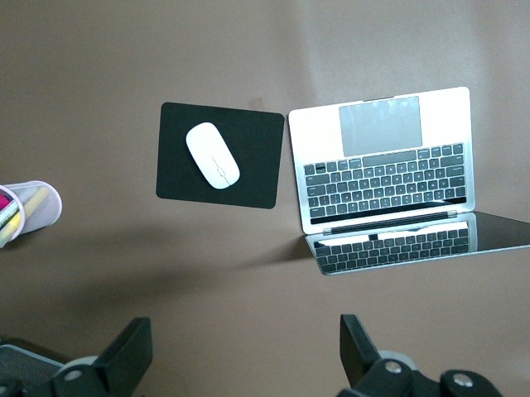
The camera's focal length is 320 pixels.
Does the silver-grey laptop lie left or right of the jaws?
A: right B: left
A
how far forward must the claw go to be level with the silver-grey laptop
A: 15.7cm B: 60.3cm C: 24.6cm D: 38.5cm
D
Which one, up or down in the camera frame, makes the tool point straight at the silver-grey laptop?
A: up B: down
A
